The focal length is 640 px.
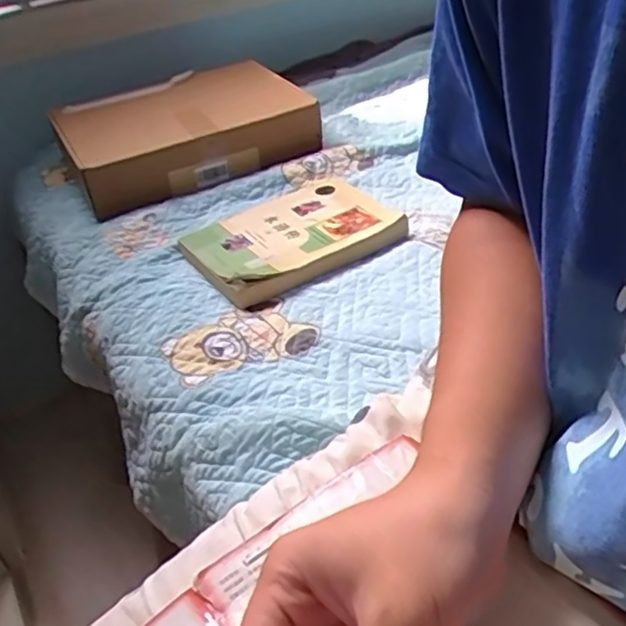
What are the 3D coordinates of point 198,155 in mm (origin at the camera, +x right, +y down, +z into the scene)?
(-164, -225, 918)

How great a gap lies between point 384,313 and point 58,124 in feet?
1.907

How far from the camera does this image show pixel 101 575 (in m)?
1.080

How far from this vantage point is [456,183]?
0.406 m

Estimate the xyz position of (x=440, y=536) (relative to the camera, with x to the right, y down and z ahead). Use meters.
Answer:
(0.048, 0.084, 0.241)

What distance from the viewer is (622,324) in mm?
262

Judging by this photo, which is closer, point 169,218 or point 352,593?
point 352,593

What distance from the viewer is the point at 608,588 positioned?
0.262 metres

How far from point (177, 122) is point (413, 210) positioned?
1.198 ft

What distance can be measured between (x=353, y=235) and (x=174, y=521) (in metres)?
0.375

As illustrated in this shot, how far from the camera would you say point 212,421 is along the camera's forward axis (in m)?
0.581

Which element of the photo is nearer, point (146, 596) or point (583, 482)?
point (583, 482)

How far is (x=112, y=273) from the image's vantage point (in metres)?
0.781

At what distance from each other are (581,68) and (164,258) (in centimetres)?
63.4

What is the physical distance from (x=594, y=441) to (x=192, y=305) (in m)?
0.510

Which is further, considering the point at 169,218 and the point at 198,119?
the point at 198,119

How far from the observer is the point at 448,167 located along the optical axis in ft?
1.319

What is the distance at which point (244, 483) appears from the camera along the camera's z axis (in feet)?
1.771

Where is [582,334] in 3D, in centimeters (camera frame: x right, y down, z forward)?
(11.8, 1.0, 28.2)

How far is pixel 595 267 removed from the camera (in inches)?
10.32

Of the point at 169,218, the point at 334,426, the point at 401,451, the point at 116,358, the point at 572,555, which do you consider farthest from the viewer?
the point at 169,218

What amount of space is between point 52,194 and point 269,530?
2.603 feet

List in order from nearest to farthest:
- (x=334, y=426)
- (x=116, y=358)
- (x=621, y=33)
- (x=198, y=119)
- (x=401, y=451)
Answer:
1. (x=621, y=33)
2. (x=401, y=451)
3. (x=334, y=426)
4. (x=116, y=358)
5. (x=198, y=119)
